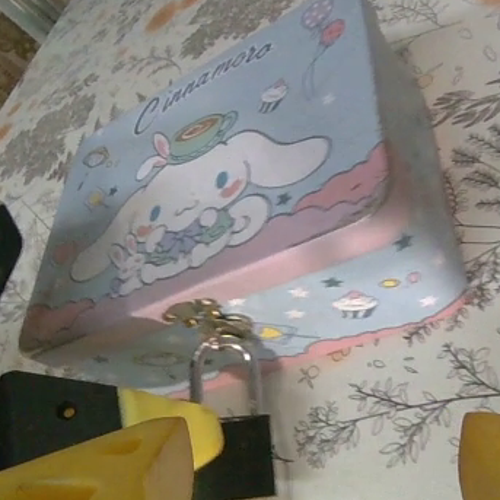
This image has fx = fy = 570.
Sideways direction for the small black padlock at (231, 458) to reach alignment with the gripper, in image terms: right.
best vertical move in the frame to get away from the small black padlock at (231, 458): up
Horizontally, the gripper falls on this side of the pastel cartoon tin at (244, 193) in the photo: right
For the small black padlock at (231, 458) versus the pastel cartoon tin at (244, 193) in the camera frame, the vertical direction is down.
